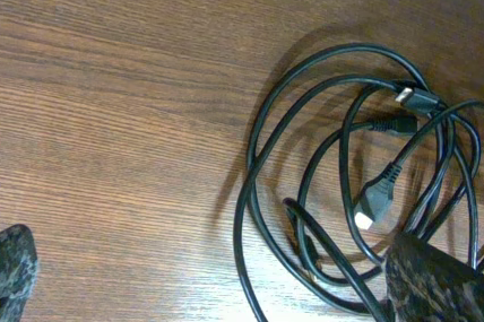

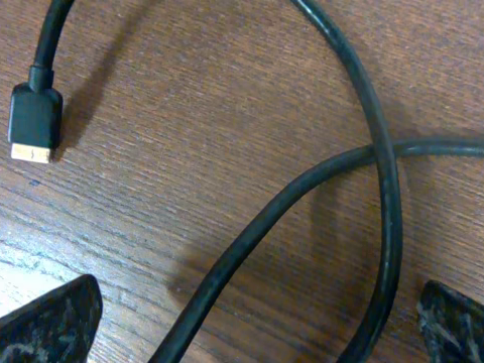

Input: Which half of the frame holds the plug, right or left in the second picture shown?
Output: left
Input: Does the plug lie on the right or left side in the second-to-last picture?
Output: right
